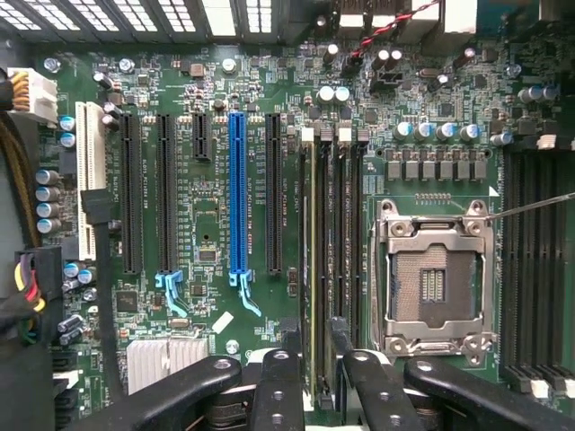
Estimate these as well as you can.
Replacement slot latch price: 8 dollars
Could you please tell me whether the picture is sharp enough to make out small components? Yes, reasonably sharp
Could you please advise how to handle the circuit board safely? Hold it by the edges, grounded against static.
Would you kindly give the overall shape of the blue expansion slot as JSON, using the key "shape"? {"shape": "long, narrow rectangle"}
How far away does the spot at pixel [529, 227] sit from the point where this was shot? 213 mm.
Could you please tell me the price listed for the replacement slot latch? The replacement slot latch is listed at 8 dollars.
